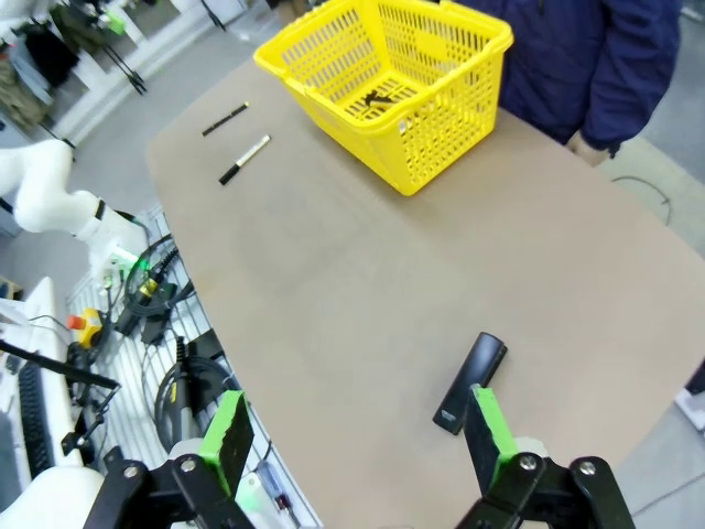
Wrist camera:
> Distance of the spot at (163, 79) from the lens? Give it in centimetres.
approx. 338.0 centimetres
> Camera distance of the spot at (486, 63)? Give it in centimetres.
approx. 43.2 centimetres
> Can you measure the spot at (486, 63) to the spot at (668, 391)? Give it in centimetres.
approx. 45.6 centimetres
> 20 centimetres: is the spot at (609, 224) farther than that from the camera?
yes
